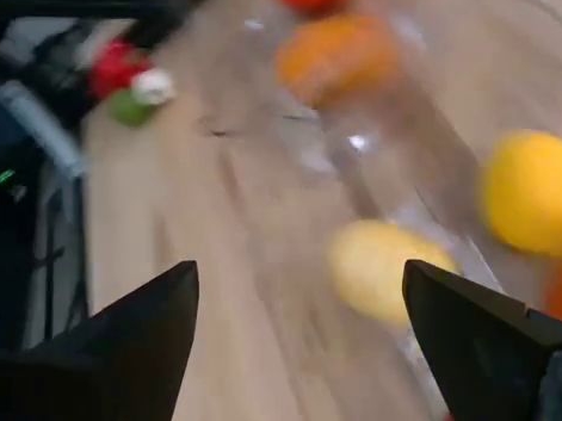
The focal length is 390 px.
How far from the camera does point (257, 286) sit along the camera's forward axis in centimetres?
32.0

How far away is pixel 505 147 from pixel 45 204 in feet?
9.35

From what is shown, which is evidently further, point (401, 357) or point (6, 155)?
point (6, 155)

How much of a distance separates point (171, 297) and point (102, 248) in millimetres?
422

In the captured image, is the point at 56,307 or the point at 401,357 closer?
the point at 401,357

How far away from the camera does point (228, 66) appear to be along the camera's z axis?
438 millimetres

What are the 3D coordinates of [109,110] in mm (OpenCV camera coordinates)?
(-219, -128, 486)

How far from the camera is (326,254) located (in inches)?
11.64

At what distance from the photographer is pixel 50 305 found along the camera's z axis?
2121 mm

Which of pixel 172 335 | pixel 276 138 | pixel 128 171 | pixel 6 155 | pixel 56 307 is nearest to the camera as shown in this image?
pixel 172 335

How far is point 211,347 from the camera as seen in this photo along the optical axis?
0.32 meters

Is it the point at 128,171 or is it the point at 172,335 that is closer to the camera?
the point at 172,335

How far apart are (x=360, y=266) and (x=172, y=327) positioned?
0.508 feet

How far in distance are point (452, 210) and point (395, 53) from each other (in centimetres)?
14.6

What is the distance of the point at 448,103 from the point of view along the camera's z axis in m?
0.28

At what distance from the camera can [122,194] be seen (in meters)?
0.47

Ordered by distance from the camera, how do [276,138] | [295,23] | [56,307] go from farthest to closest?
[56,307] > [295,23] > [276,138]

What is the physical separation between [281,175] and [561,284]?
22.2 cm

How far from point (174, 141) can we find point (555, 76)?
14.11 inches

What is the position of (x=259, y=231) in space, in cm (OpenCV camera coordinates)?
(-1.9, 1.9, 33.8)

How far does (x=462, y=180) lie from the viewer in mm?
259

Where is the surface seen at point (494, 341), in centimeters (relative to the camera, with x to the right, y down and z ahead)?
(3.9, 2.4, 7.1)

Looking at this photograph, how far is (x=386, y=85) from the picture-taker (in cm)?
31.5
